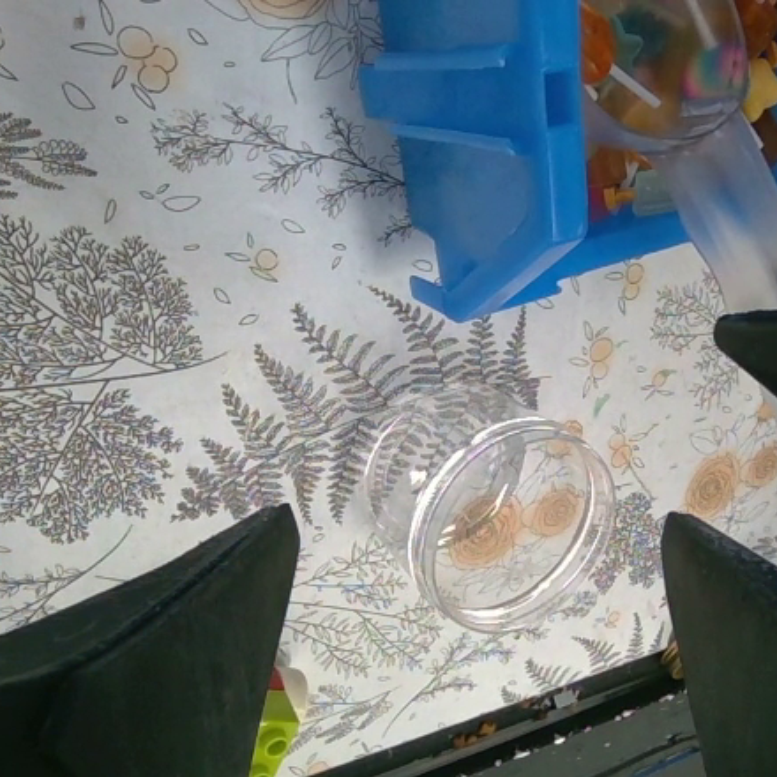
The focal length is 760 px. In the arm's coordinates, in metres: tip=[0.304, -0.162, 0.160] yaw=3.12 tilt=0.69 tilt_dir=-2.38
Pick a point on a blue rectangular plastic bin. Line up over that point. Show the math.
Blue rectangular plastic bin: at (474, 92)
Where the gripper would land: (264, 340)
Error right in the image ≈ 0.035 m
Error up in the image ≈ 0.080 m
Image right, in the arm's axes = (cos(yaw), sin(yaw)) = (cos(3.12), sin(3.12)) = (-1.000, 0.022)
Image up, in the arm's axes = (-sin(yaw), cos(yaw)) = (-0.022, -1.000)
Move = error right × image right + error up × image up = 0.035 × (-1.000, 0.022) + 0.080 × (-0.022, -1.000) = (-0.037, -0.079) m
New position = tip + move = (0.304, -0.162) + (-0.037, -0.079) = (0.267, -0.241) m
Distance to move = √((-0.037)² + (-0.079)²) = 0.087 m
Lined up already (within 0.02 m)? 0.087 ≥ 0.02, so no
